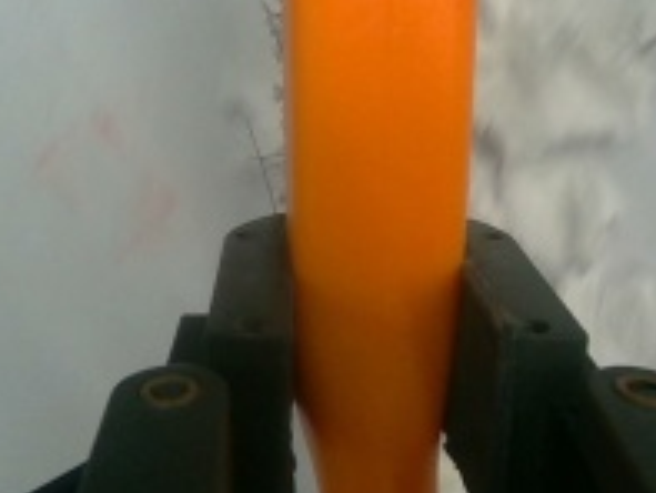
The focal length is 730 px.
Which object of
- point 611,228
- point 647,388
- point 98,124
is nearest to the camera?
point 647,388

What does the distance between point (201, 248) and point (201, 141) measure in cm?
3.3

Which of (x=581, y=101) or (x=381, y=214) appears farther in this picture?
(x=581, y=101)

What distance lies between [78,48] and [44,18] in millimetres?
17

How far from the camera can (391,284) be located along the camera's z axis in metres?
0.089

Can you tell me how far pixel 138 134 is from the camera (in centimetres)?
22.4

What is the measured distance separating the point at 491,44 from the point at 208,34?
88 millimetres

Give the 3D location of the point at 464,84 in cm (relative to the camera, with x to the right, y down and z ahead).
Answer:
(1.6, -1.9, 8.6)

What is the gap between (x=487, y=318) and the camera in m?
0.082

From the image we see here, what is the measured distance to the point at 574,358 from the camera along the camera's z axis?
76mm

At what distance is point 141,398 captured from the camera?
0.230ft

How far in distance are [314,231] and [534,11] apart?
159 mm

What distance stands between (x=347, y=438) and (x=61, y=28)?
19.2cm

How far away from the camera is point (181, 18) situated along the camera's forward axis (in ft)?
0.754

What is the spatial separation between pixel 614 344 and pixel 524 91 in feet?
0.250

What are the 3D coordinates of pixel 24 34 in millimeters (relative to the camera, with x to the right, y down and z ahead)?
(-100, -70, 234)

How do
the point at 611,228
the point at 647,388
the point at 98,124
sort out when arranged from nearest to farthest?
the point at 647,388 → the point at 611,228 → the point at 98,124

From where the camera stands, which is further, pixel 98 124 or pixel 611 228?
pixel 98 124

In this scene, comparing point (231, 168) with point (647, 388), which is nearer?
point (647, 388)

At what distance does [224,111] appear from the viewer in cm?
22.3

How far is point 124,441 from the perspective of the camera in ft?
0.209

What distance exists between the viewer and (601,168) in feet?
0.682

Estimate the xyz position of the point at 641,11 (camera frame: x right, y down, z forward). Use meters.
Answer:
(0.091, -0.069, 0.214)
